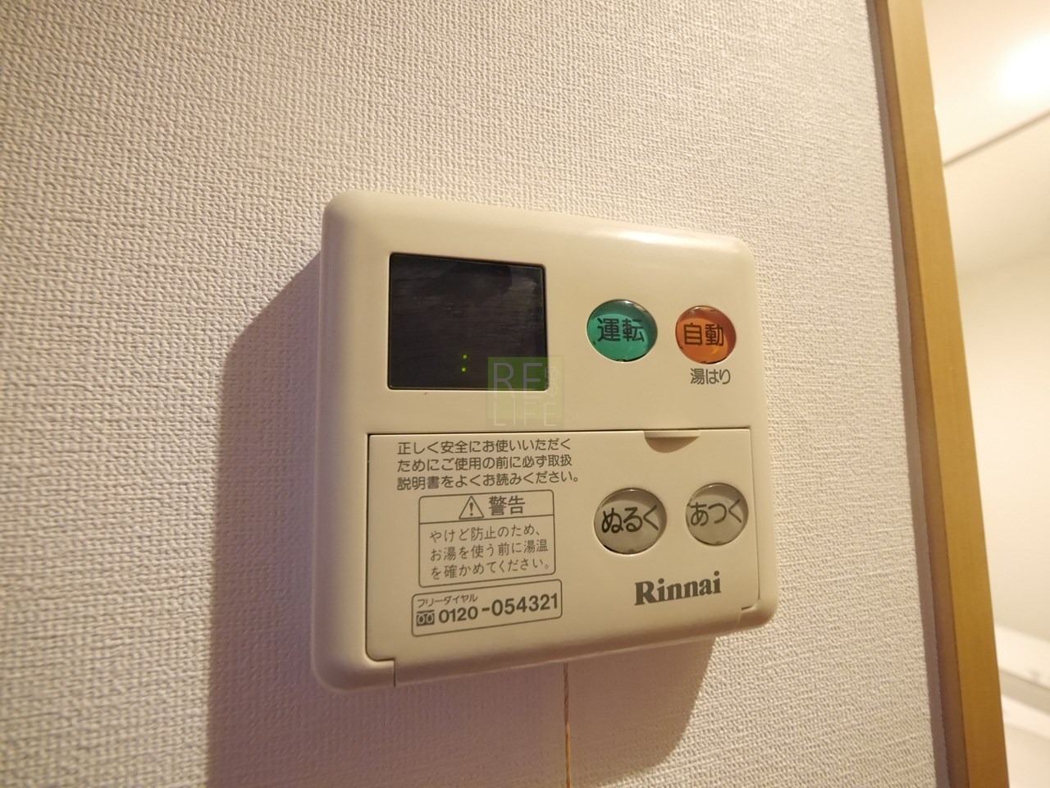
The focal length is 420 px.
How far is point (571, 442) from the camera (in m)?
0.114
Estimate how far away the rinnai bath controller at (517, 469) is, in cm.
12.3
